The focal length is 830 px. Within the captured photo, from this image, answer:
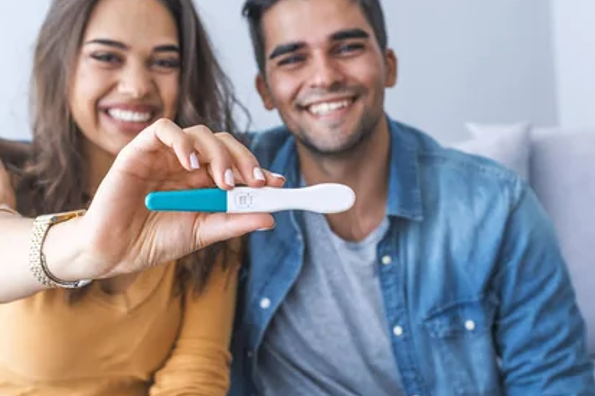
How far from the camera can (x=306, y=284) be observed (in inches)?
44.6

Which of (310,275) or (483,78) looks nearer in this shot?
(310,275)

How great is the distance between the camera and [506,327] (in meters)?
1.11

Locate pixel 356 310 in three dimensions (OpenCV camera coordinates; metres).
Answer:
(0.08, 0.15, 1.13)

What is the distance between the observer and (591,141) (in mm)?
1502

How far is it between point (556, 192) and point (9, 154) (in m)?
0.93

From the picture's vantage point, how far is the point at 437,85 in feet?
6.43

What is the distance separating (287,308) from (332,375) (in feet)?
0.35

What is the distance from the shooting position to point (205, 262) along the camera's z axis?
1.09 m

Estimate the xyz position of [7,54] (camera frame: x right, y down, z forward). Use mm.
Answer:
(-559, -278, 1580)

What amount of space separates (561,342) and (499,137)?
19.1 inches

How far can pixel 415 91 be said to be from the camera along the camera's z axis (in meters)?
1.94

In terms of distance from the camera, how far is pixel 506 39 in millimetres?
2030

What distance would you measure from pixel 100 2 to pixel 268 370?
0.55m

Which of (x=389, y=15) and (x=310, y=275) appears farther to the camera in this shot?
(x=389, y=15)

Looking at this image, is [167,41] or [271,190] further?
[167,41]

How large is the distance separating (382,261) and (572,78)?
1.19 metres

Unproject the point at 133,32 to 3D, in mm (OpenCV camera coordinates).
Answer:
(-211, -213, 1052)

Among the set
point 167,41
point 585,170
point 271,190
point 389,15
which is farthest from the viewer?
point 389,15

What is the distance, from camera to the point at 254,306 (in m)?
1.14

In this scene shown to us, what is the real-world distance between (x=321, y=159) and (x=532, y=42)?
1113 millimetres

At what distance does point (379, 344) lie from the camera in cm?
112

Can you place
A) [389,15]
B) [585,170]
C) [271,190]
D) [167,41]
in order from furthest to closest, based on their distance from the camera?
[389,15]
[585,170]
[167,41]
[271,190]
